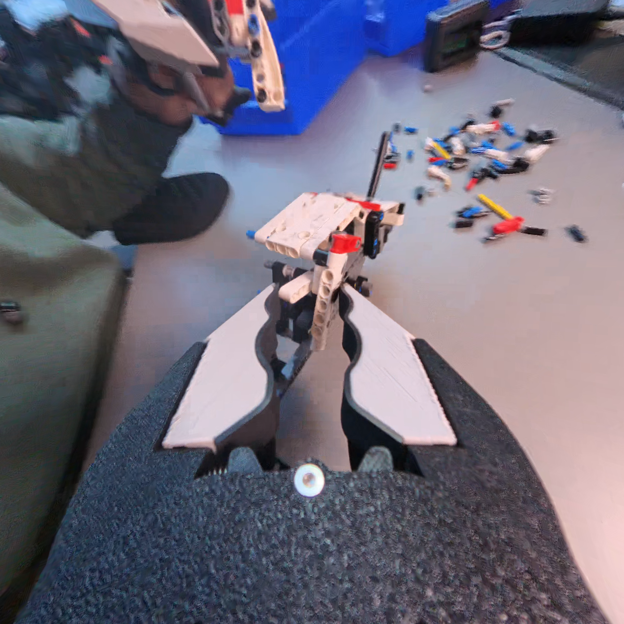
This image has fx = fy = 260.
estimated depth of the spot at pixel x=419, y=327 ... 20.5 centimeters
the spot at pixel x=100, y=318 depth from viewpoint ... 25.3 centimeters
depth reading for the spot at pixel x=297, y=30 ... 51.8 centimeters
deeper of the spot at pixel x=428, y=59 and the spot at pixel x=202, y=64 ... the spot at pixel x=428, y=59
distance the spot at pixel x=27, y=533 to the spot at pixel x=202, y=64 ... 29.2 centimeters
the spot at pixel x=27, y=533 camera depth ... 16.2 centimeters
